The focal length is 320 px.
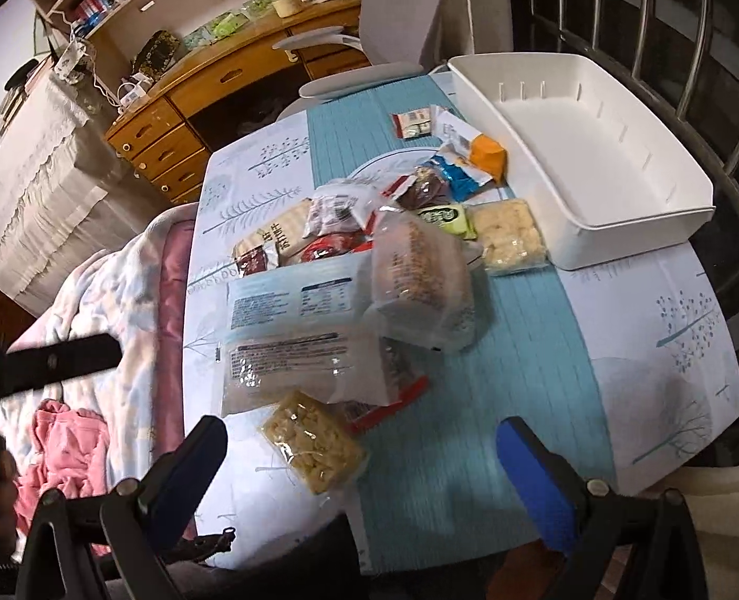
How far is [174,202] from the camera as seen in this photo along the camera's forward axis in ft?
4.21

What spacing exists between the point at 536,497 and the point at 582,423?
0.652 ft

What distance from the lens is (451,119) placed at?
32.4 cm

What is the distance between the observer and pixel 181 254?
0.65 metres

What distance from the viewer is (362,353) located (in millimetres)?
230

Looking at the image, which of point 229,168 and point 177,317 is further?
point 177,317

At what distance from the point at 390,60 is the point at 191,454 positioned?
3.148 feet

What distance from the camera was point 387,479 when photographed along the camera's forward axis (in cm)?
23.6

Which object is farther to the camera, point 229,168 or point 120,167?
point 120,167

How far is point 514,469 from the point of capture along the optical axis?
0.09 metres

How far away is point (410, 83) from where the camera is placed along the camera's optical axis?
1.510ft

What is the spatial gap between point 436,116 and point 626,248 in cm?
25.9

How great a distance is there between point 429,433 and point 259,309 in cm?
17.5

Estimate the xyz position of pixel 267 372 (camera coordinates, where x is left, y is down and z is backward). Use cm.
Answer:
(7.7, 5.4, -23.0)

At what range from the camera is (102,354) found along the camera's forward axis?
0.11 meters

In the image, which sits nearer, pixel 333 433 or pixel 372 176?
pixel 333 433

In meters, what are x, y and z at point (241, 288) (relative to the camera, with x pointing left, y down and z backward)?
(0.115, -0.011, -0.274)
